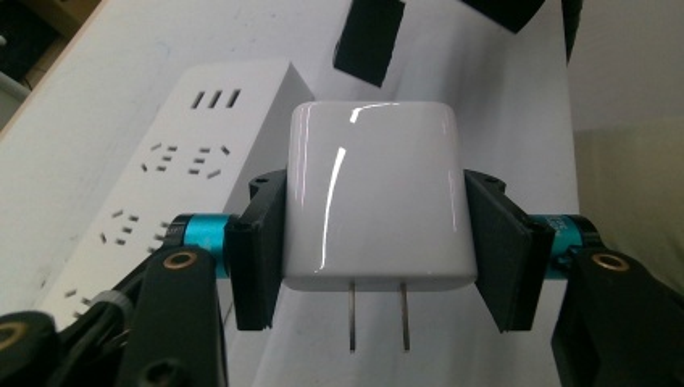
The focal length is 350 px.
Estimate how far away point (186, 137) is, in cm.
19.4
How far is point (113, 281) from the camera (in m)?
0.161
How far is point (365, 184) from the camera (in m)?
0.083
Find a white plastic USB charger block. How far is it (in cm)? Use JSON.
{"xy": [378, 237], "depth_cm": 7.8}
